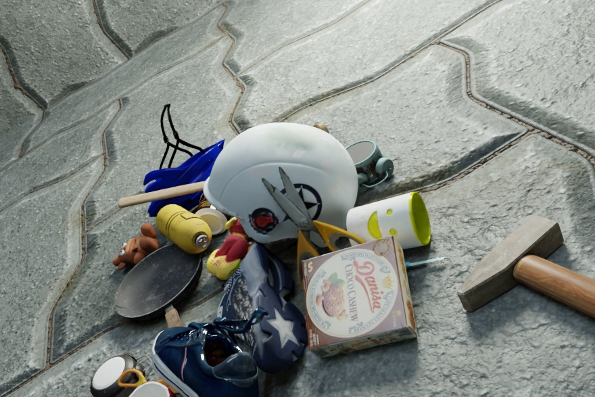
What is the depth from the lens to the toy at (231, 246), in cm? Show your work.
Edges: (240, 221), (212, 275)
True size across the view ~ 11.3 cm
Apparent size = sqrt((240 - 212)**2 + (275 - 221)**2) = 61 px
Focal length ~ 620 px
Distance = focal length * true size / apparent size = 620 * 11.3 / 61 = 114.9 cm
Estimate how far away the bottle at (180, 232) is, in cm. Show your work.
Edges: (160, 209), (209, 246)
True size across the view ~ 12.0 cm
Apparent size = sqrt((209 - 160)**2 + (246 - 209)**2) = 61 px
Distance = focal length * true size / apparent size = 620 * 12.0 / 61 = 122.0 cm
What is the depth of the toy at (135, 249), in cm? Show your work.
Edges: (155, 230), (118, 269)
True size across the view ~ 11.9 cm
Apparent size = sqrt((155 - 118)**2 + (269 - 230)**2) = 54 px
Distance = focal length * true size / apparent size = 620 * 11.9 / 54 = 136.6 cm
